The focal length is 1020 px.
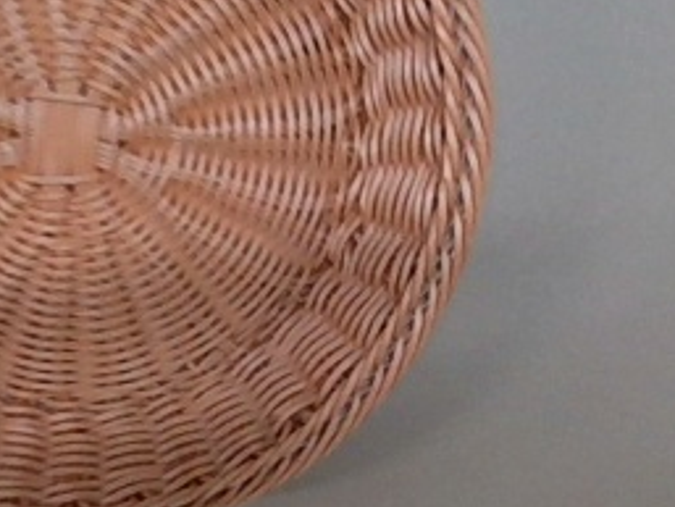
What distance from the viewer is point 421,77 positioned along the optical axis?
36.9cm

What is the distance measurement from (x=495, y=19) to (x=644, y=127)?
0.243 ft

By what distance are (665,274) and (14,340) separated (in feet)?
0.872

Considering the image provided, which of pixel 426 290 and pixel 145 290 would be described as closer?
pixel 426 290

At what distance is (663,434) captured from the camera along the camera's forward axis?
45.6 centimetres

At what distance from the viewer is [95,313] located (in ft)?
1.294

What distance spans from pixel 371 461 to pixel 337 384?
74 mm

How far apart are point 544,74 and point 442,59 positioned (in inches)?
3.05

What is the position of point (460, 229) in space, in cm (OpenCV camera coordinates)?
(4.1, -0.7, 36.5)

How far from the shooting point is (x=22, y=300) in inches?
15.30

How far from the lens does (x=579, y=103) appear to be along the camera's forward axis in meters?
0.424

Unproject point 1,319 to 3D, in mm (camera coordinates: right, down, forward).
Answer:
(-133, 25, 389)

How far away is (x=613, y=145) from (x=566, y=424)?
4.58 inches

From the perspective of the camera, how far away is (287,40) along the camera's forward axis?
0.388 metres

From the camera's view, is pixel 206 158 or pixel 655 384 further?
pixel 655 384

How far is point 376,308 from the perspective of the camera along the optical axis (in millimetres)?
380

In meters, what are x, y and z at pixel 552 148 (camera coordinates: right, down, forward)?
(0.082, -0.040, 0.425)

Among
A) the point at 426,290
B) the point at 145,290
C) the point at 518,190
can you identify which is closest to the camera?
the point at 426,290

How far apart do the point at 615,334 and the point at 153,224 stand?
19.7cm

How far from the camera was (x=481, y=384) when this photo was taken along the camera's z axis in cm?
44.0

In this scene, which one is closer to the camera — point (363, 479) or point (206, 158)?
point (206, 158)

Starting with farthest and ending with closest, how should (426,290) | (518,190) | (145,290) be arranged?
(518,190)
(145,290)
(426,290)

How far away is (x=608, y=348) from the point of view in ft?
1.459
